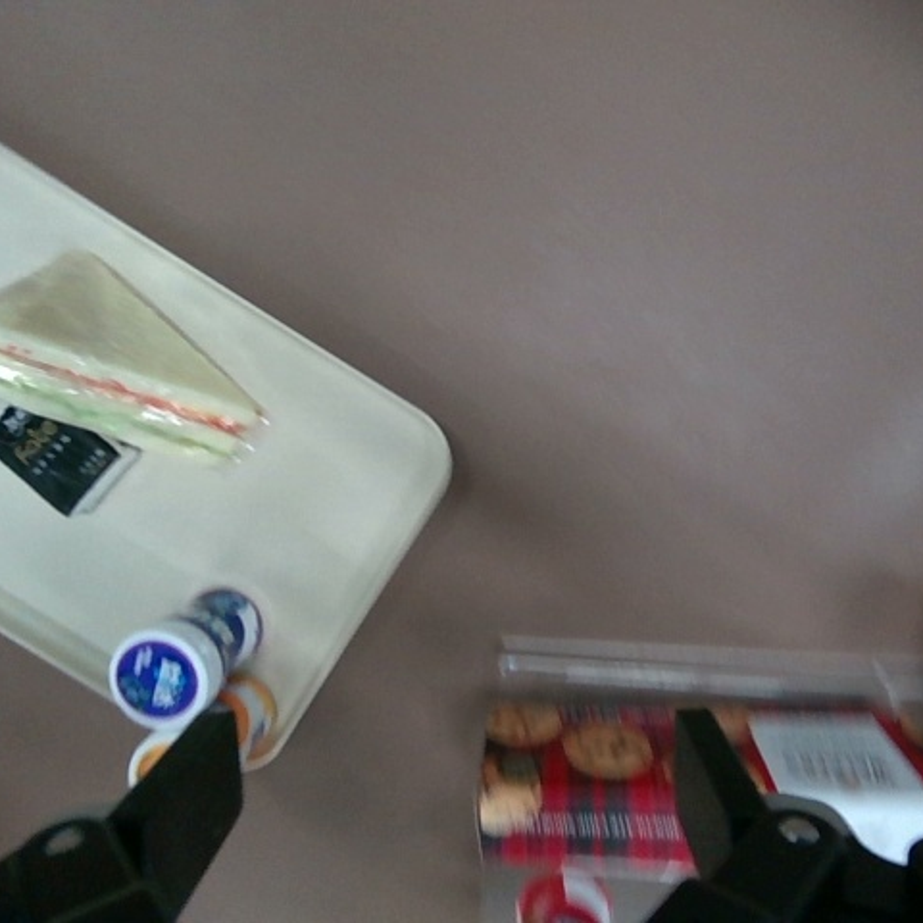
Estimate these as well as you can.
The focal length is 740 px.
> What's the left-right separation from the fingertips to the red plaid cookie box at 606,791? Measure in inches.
2.2 in to the right.
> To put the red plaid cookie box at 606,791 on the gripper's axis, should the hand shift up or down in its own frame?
Down.
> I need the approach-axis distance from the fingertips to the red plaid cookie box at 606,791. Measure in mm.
~190 mm.
